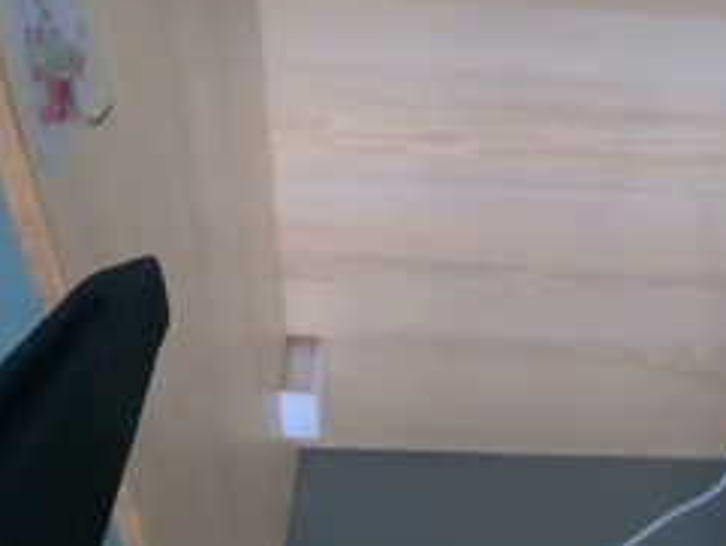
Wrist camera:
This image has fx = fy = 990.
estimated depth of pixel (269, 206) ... 90.7 cm
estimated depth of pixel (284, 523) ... 111.0 cm
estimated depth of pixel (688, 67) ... 83.9 cm
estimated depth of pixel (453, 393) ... 113.1 cm
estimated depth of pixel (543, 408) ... 114.3 cm
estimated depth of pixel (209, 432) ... 68.1 cm
